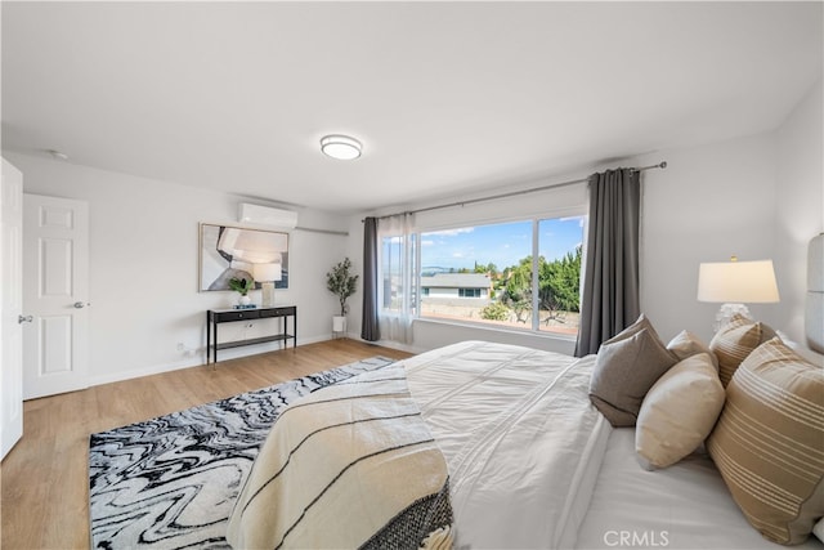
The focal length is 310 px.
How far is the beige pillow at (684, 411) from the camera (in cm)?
102.3
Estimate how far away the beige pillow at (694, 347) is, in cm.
137.3
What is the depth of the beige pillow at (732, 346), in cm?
124.7
